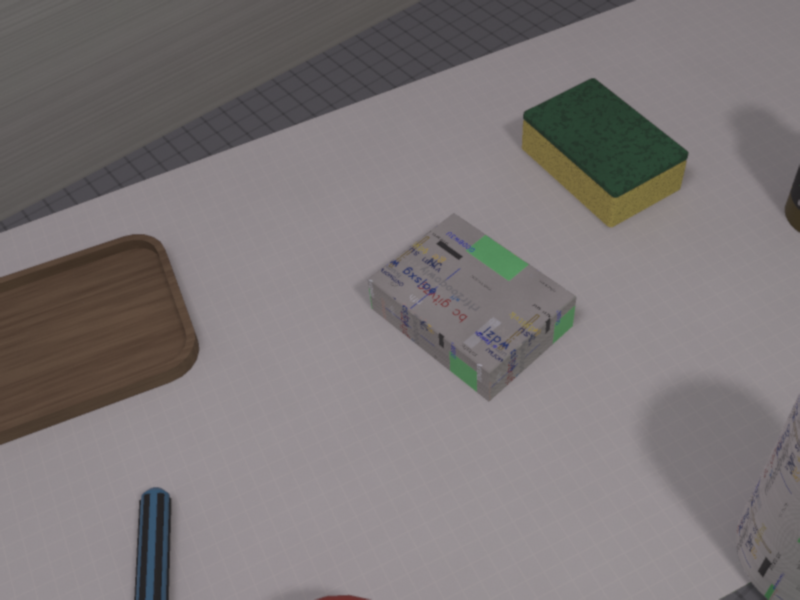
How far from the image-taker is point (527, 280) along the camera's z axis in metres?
0.523

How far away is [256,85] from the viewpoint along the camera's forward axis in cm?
94.2

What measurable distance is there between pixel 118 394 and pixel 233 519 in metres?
0.100

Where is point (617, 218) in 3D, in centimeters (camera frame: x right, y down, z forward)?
(12.9, -4.8, 57.4)

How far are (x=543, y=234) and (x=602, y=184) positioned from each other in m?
0.046

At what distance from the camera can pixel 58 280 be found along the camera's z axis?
0.578m

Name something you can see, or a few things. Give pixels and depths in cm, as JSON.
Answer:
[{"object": "sponge", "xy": [603, 151], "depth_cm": 57.5}]

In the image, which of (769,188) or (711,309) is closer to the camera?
(711,309)

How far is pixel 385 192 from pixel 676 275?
0.608 feet

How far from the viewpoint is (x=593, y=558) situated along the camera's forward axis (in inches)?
17.80

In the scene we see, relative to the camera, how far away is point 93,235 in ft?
1.980

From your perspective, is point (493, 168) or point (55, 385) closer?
point (55, 385)

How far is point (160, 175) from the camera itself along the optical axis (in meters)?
0.634

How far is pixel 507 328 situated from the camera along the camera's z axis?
1.652ft

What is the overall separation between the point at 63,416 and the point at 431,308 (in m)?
0.205

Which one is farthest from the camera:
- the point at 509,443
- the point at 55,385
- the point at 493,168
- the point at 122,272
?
the point at 493,168

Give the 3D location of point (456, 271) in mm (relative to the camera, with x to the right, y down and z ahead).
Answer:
(31, -16, 530)

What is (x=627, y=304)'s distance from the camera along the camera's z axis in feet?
1.783
